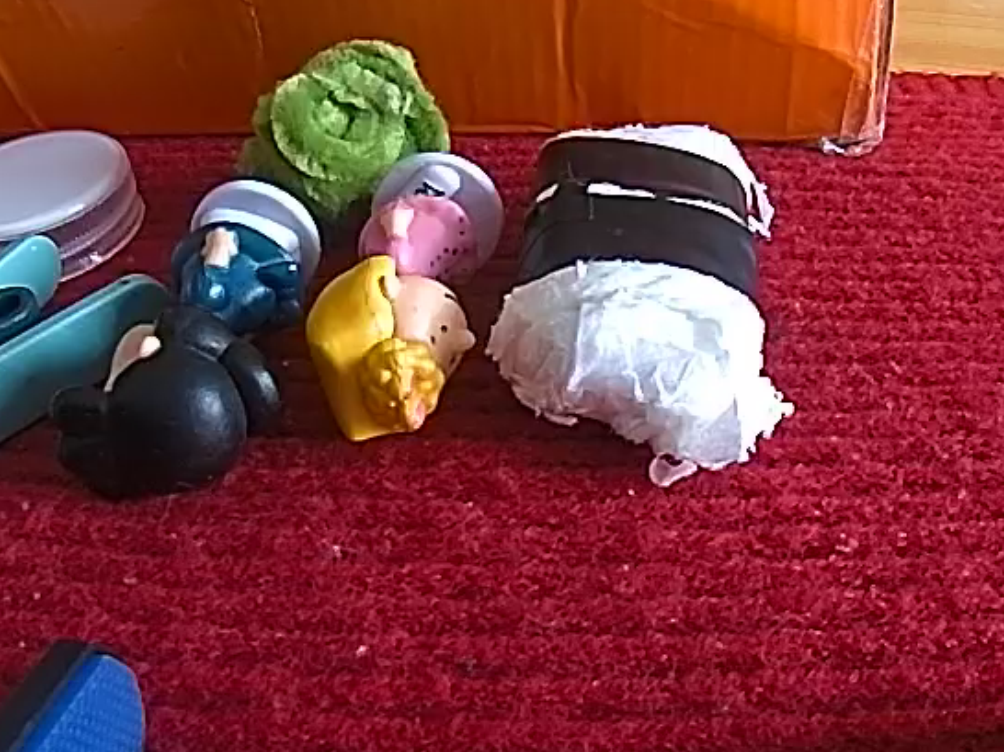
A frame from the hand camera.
**Working right-to-left across the frame, which of the sushi-shaped plush and the green plush cabbage gets handled last, the green plush cabbage or the sushi-shaped plush?**
the green plush cabbage

**To start with the rightmost of the two items in the image, which should the arm pick up, the green plush cabbage or the sushi-shaped plush?**
the sushi-shaped plush

